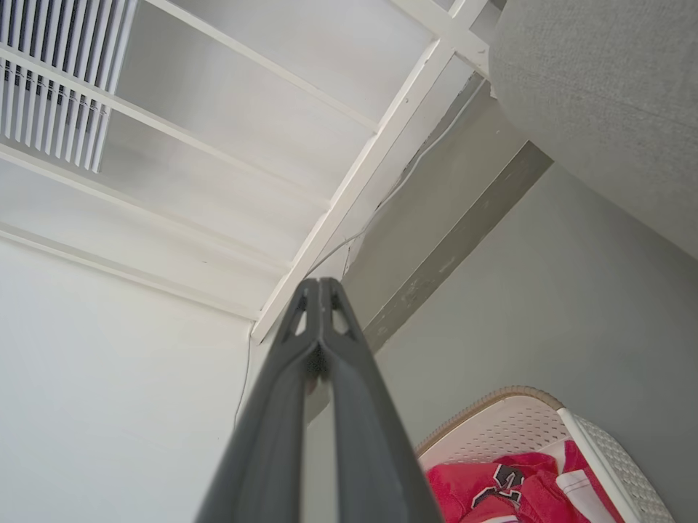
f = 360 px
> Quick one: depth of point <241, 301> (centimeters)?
Looks like 97.0 cm.
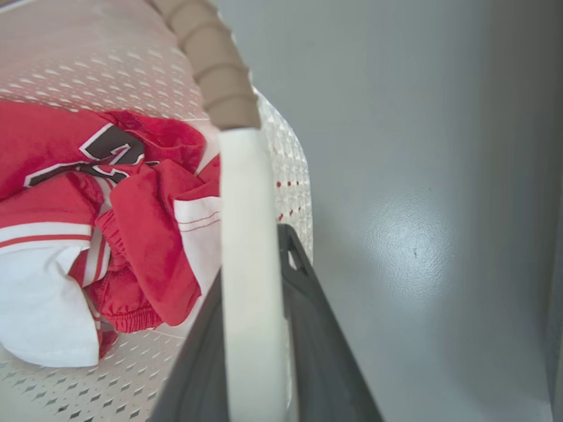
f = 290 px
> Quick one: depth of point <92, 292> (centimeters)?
Looks like 18.3 cm.
